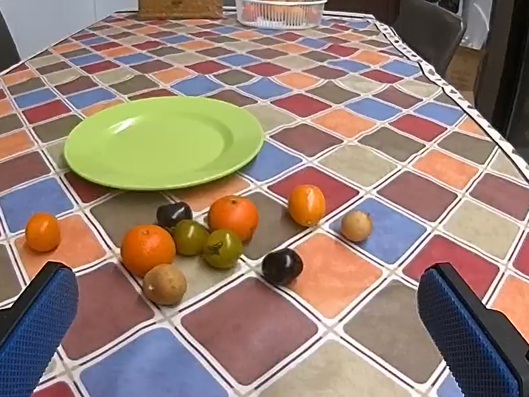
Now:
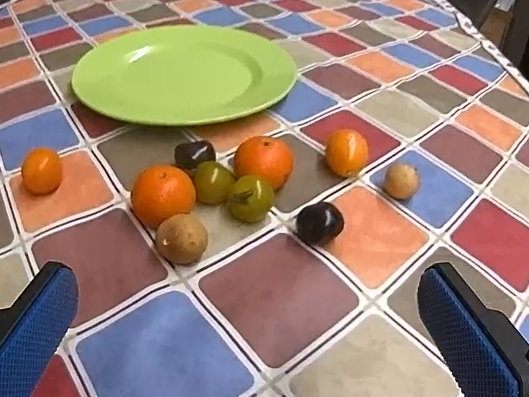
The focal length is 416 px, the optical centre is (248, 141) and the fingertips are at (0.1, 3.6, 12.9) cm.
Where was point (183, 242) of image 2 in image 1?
[165, 286]
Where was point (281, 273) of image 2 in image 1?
[250, 309]
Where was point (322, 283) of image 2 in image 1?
[285, 316]
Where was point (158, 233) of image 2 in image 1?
[145, 281]
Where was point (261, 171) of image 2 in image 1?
[230, 226]
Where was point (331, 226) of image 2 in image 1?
[290, 268]
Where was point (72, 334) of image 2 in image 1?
[76, 364]
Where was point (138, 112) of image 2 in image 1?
[124, 179]
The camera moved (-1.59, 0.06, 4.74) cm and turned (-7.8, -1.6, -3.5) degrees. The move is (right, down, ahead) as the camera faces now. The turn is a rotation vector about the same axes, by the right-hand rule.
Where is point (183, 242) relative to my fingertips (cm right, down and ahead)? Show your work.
Same point in image 1: (165, 286)
Lens distortion: too large to triangulate
Depth by eye ≈ 21.8 cm
Right of the camera = (x − centre x) × depth / focal length = (183 − 248) × 21.8 / 416 = -3.4 cm
Down from the camera = (y − centre y) × depth / focal length = (242 − 141) × 21.8 / 416 = 5.3 cm
From the fingertips = (right, down, depth) − fingertips = (-3.4, 5.3, 21.8) − (0.1, 3.6, 12.9) = (-3.5, 1.7, 8.9) cm
Is that point where the fingertips would close? no
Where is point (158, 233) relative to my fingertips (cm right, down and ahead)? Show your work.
Same point in image 1: (145, 281)
Lens distortion: too large to triangulate
Depth by eye ≈ 22.5 cm
Right of the camera ≈ -5.0 cm
Down from the camera ≈ 5.2 cm
From the fingertips = (right, down, depth) − fingertips = (-5.0, 5.2, 22.5) − (0.1, 3.6, 12.9) = (-5.1, 1.6, 9.6) cm
Is that point where the fingertips would close? no
